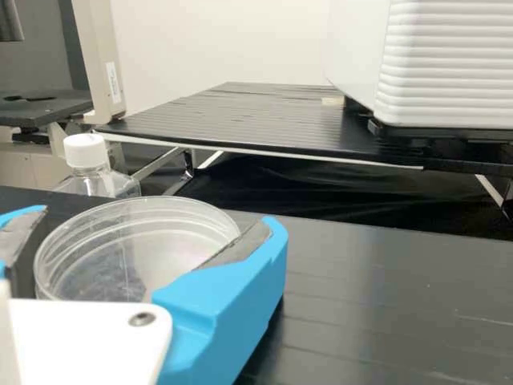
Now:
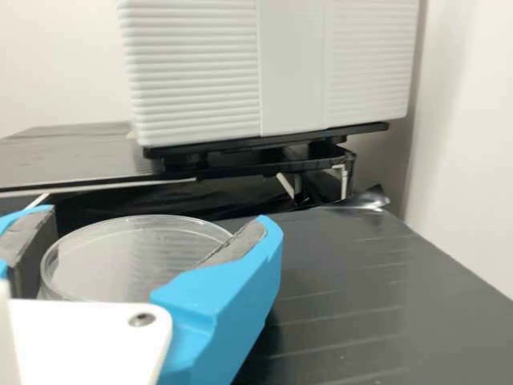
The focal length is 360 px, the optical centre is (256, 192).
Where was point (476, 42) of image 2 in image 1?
out of view
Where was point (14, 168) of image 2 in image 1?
[227, 123]
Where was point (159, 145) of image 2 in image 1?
[406, 125]
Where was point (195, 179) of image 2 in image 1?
[423, 168]
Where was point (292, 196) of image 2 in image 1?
[498, 202]
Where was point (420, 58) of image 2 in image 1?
out of view
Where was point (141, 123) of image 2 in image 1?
[394, 96]
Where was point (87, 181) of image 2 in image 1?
[303, 150]
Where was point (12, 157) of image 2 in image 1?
[221, 111]
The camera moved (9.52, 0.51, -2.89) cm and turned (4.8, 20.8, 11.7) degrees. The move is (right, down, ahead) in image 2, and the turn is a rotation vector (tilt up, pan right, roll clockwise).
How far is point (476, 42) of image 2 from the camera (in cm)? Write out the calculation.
In image 1: out of view, so can't triangulate
Depth ≈ 35.8 cm
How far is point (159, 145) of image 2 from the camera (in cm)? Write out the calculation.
In image 1: (406, 125)
Lens distortion: small
Corrected for the turn = (406, 125) rotated by (-4.8, -20.8, -11.7) degrees = (255, 146)
Parallax in x = 255 - 159 = 96 px
Pixels from centre = 255 - 256 = -1 px
Depth = (focal length · move right - pixels from centre · move ahead) / parallax = (360 · 9.52 - (-1) · (-2.89)) / 96 = (3427.2 - 2.89) / 96 = 3424.31 / 96 = 35.7 cm
